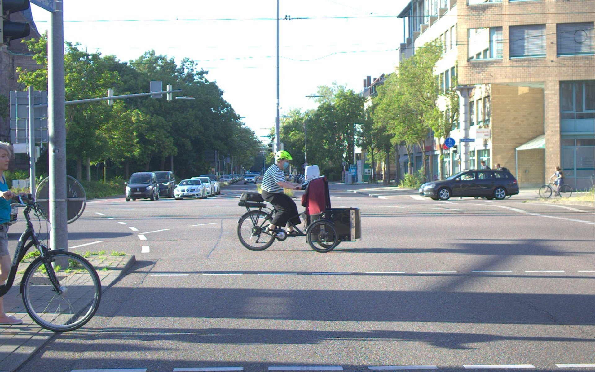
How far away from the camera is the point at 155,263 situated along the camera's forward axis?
15741mm

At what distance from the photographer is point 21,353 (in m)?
8.35

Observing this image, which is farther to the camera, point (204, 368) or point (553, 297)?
point (553, 297)

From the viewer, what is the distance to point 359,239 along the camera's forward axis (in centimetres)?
1942

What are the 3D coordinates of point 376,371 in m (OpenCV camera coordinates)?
(0.59, 1.37, 7.73)

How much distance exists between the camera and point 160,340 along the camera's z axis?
9.01m

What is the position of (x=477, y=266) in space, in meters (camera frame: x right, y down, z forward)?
(2.52, 1.16, 14.70)

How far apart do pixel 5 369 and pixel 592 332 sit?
197 inches

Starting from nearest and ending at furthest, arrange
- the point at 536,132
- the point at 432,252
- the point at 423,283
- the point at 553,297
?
the point at 553,297
the point at 423,283
the point at 432,252
the point at 536,132

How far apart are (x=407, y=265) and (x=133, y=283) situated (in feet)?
13.1

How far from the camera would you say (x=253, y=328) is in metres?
9.61

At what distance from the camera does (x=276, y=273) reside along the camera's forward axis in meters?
14.0

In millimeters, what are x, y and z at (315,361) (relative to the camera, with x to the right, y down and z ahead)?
(155, 1369, 8178)

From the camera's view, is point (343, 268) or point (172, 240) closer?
point (343, 268)

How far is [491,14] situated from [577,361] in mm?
60619

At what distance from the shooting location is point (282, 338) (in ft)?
29.7

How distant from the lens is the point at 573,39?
65068mm

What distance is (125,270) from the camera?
46.6 ft

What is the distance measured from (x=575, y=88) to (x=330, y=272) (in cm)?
5624

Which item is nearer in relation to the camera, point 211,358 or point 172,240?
point 211,358

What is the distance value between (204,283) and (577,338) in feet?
17.5

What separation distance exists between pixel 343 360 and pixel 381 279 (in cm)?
535

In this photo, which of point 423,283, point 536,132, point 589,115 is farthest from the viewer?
point 536,132
